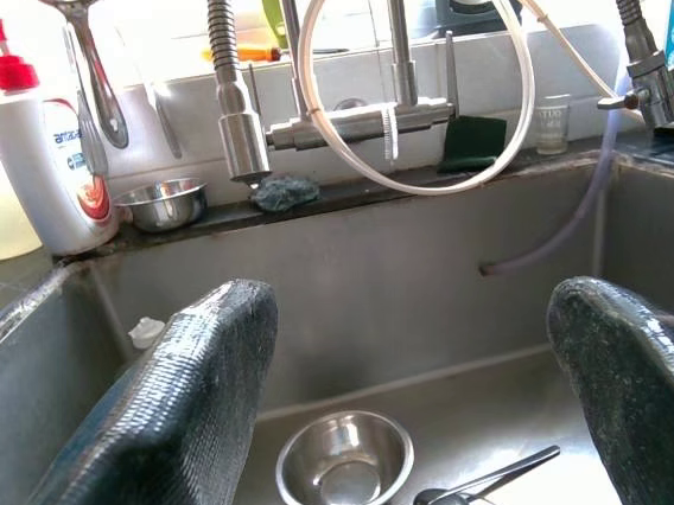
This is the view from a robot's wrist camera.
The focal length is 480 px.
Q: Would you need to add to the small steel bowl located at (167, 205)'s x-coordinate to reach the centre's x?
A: yes
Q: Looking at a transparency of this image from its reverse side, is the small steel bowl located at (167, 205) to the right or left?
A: right
